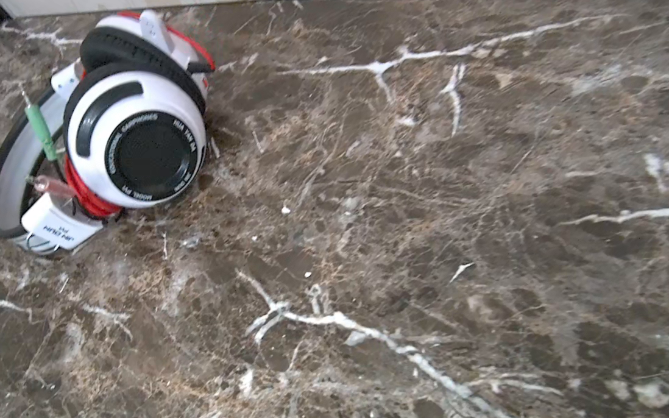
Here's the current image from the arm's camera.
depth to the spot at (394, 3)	41.0 cm
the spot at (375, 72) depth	36.9 cm
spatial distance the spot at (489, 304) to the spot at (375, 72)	21.5 cm
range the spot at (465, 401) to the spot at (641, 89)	23.6 cm
